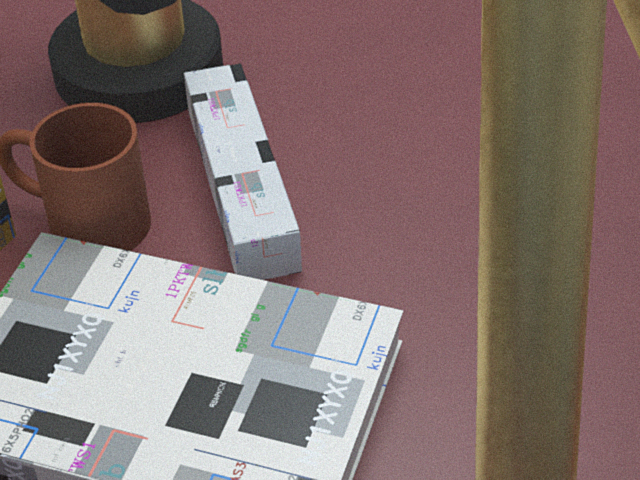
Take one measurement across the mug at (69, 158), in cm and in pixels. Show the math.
Physical size ≈ 8.8 cm
Edge pixels: (62, 108), (83, 241)
Size in pixels = sqrt((83 - 62)^2 + (241 - 108)^2) = 135 px
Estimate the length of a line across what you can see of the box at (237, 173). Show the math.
Physical size ≈ 4.7 cm
Edge pixels: (209, 182), (275, 163)
Size in pixels = sqrt((275 - 209)^2 + (182 - 163)^2) = 69 px
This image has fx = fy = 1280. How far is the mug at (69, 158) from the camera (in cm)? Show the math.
Distance from the camera = focal length * physical size / size in pixels = 1280 * 8.8 / 135 = 83.4 cm
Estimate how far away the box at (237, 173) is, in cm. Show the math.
Distance from the camera = focal length * physical size / size in pixels = 1280 * 4.7 / 69 = 87.2 cm
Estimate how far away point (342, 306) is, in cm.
77.4
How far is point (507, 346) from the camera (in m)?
0.492
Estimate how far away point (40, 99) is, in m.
0.973
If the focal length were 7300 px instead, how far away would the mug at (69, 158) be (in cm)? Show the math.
Distance from the camera = focal length * physical size / size in pixels = 7300 * 8.8 / 135 = 475.9 cm
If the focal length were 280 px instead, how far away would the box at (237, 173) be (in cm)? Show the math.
Distance from the camera = focal length * physical size / size in pixels = 280 * 4.7 / 69 = 19.1 cm
